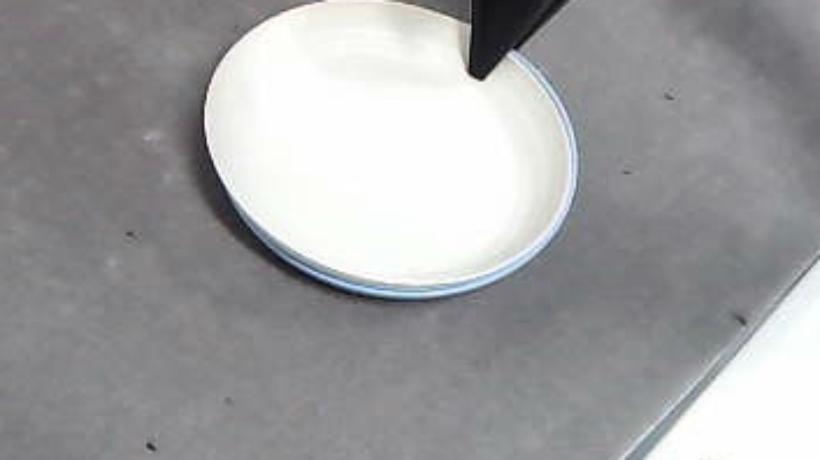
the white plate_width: 204 millimetres.
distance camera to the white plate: 589 millimetres.
